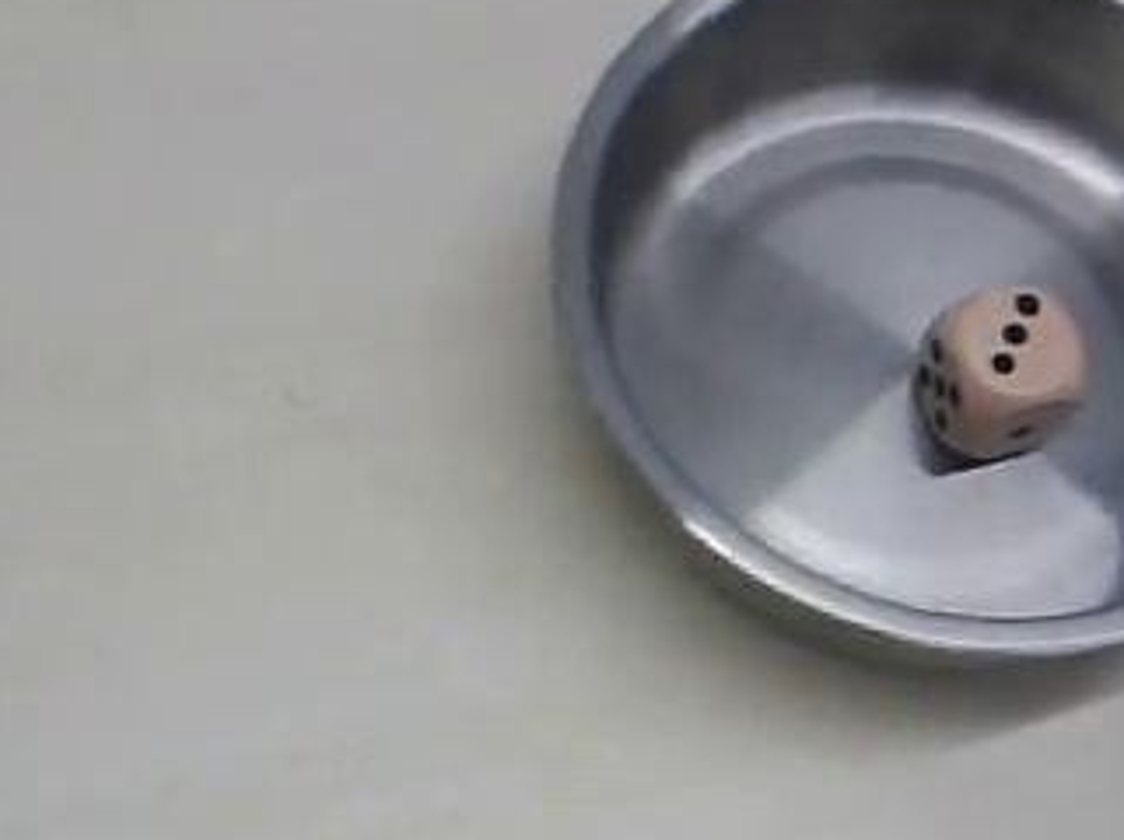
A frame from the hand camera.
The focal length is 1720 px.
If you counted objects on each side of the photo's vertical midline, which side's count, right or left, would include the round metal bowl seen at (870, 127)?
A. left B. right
B

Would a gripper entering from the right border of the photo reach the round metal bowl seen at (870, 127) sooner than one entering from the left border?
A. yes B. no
A

